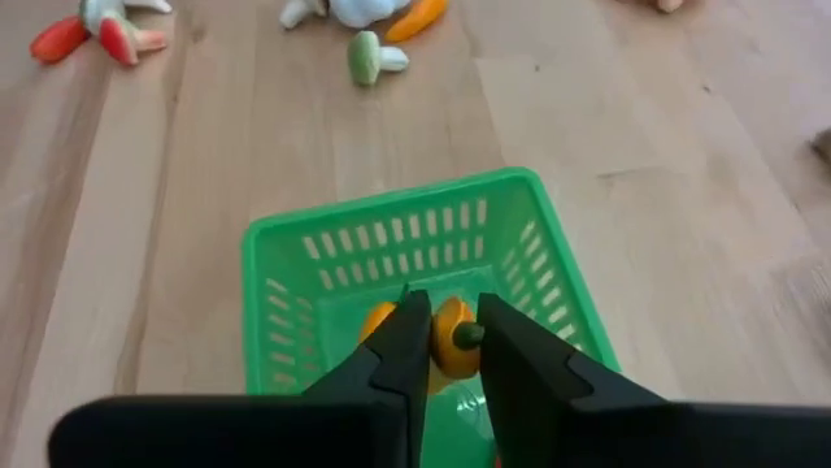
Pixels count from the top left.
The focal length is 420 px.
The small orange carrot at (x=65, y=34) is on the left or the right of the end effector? Relative to the gripper, the small orange carrot at (x=65, y=34) is on the left.
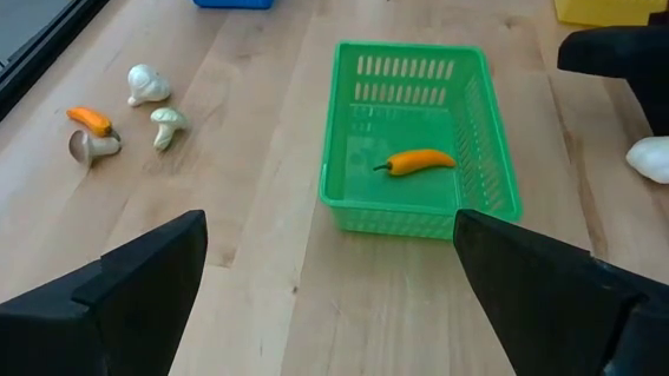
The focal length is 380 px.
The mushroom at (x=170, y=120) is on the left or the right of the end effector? Relative to the gripper, the mushroom at (x=170, y=120) is on the left.
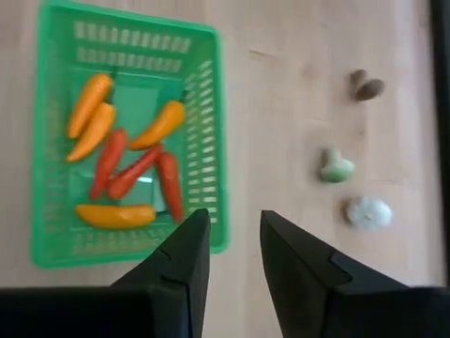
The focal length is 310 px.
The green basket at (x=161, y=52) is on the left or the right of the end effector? Relative to the gripper, the green basket at (x=161, y=52) is on the left.
